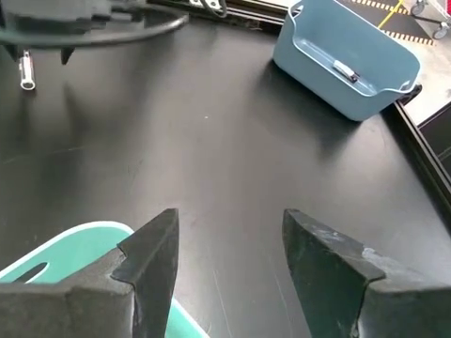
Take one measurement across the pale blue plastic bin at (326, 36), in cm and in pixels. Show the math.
Physical size ≈ 19.0 cm
Edges: (285, 17), (398, 98)
Size in the image = √((398 - 285)² + (98 - 17)²) = 139 px
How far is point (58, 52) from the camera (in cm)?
37.2
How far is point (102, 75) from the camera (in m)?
0.37
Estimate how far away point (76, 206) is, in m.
0.28
